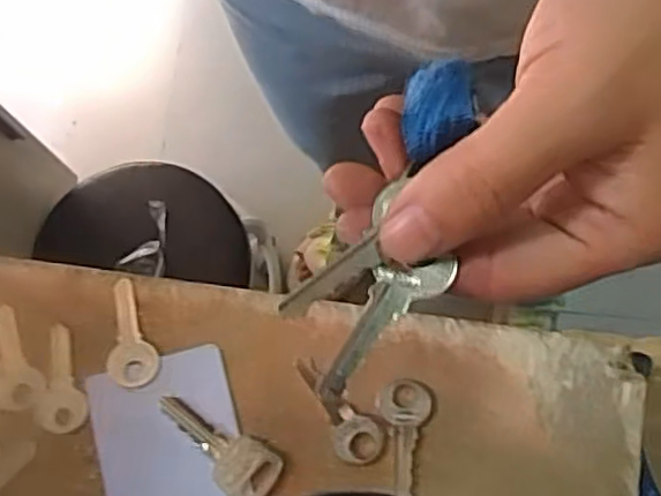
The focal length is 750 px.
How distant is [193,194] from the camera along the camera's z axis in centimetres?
100.5

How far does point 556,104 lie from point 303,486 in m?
0.183

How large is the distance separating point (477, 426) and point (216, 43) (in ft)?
3.888

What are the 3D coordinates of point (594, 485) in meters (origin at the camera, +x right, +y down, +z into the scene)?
(0.100, 0.090, 0.273)

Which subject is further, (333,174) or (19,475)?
(19,475)

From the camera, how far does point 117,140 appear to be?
1.277m

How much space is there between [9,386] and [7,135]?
693 millimetres

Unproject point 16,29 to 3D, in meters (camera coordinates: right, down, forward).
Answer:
(-0.550, -0.380, 1.370)

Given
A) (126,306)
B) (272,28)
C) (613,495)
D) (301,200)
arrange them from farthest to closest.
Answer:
(301,200), (272,28), (126,306), (613,495)

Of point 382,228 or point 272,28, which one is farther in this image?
point 272,28

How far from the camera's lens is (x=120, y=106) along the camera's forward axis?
51.26 inches

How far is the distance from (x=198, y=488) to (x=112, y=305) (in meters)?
0.080

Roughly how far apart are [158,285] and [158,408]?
4.9cm

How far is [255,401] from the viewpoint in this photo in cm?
28.8

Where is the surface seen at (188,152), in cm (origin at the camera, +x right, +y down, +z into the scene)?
(-24.0, -15.9, 129.8)

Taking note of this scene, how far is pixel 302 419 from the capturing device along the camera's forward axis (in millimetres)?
286

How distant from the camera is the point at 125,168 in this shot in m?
1.029

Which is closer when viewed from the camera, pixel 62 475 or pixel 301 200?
pixel 62 475

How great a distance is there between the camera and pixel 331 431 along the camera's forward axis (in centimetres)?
28.2

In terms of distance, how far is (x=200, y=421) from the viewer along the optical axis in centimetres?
28.5

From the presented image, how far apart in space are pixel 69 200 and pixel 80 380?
2.554ft

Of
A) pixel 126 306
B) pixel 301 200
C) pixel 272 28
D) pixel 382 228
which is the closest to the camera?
pixel 382 228

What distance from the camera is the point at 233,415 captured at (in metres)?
0.286
